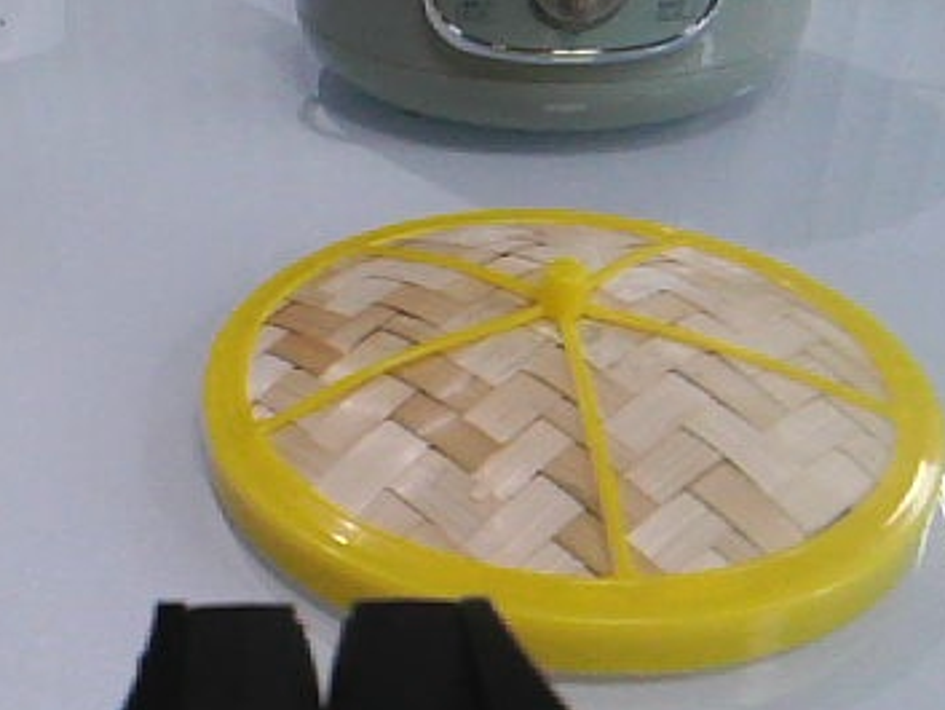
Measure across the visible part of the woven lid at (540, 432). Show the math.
Actual size: about 20.9 cm
Edges: (211, 359), (927, 518)
Size in the image = sqrt((927 - 211)^2 + (518 - 359)^2) = 733 px
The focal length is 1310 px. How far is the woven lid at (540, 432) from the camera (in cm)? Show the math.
Depth = focal length * actual size / size in the image = 1310 * 20.9 / 733 = 37.4 cm
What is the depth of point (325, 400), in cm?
38.4
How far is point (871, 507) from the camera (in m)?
0.347
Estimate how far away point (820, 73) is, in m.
0.667
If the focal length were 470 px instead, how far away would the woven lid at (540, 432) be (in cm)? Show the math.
Depth = focal length * actual size / size in the image = 470 * 20.9 / 733 = 13.4 cm
